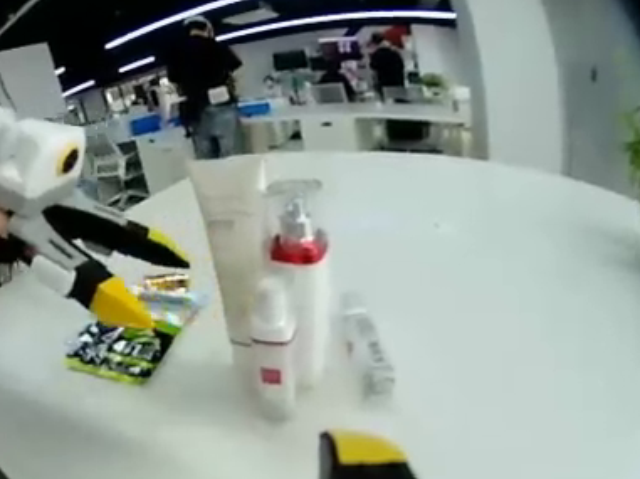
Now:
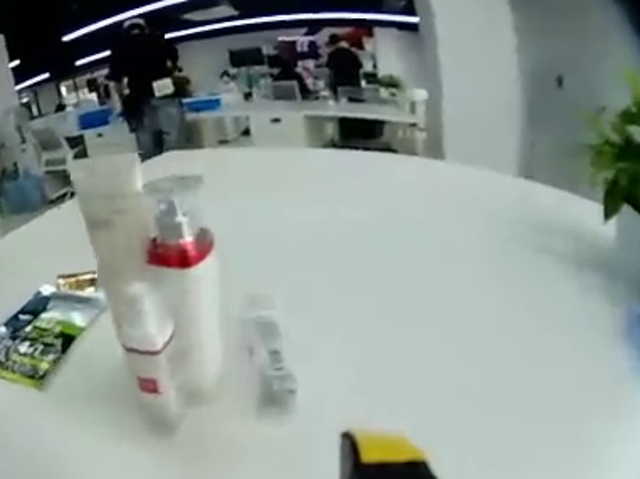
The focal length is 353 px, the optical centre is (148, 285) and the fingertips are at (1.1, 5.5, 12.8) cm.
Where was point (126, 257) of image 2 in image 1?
[250, 255]
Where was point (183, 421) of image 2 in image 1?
[296, 411]
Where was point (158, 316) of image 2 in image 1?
[286, 310]
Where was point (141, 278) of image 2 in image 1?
[269, 274]
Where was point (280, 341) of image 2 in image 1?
[377, 335]
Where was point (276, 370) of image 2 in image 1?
[376, 361]
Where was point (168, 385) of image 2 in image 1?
[290, 376]
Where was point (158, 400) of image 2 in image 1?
[277, 391]
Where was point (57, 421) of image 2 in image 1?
[163, 414]
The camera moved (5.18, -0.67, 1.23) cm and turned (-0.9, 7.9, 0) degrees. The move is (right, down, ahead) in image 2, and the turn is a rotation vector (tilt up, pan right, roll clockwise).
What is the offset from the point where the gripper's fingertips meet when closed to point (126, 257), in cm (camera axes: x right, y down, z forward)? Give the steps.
Match in image 1: (250, 255)
Lens distortion: small
With the camera's turn undone = (250, 255) rotated by (0.9, -7.9, 0) degrees = (199, 250)
Disparity in x = 199 - 126 = 73 px
Pixels from centre = 199 - 148 = 51 px
Depth = (focal length * move right - pixels from centre * move ahead) / disparity = (353 * 5.18 - 51 * 1.23) / 73 = (1828.54 - 62.73) / 73 = 1765.81 / 73 = 24.2 cm
Right of the camera = (x - centre x) * depth / focal length = (126 - 148) * 24.2 / 353 = -1.5 cm
Down from the camera = (y - centre y) * depth / focal length = (257 - 285) * 24.2 / 353 = -1.9 cm
From the fingertips = (right, down, depth) - fingertips = (-1.5, -1.9, 24.2) - (1.1, 5.5, 12.8) = (-2.6, -7.4, 11.4) cm
Is that point where the fingertips would close? no
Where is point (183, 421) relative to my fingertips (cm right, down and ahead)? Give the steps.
Match in image 1: (296, 411)
Lens distortion: too large to triangulate
Estimated depth ≈ 25.3 cm
Right of the camera ≈ 2.7 cm
Down from the camera ≈ 10.3 cm
From the fingertips = (right, down, depth) - fingertips = (2.7, 10.3, 25.3) - (1.1, 5.5, 12.8) = (1.6, 4.8, 12.5) cm
Is that point where the fingertips would close? no
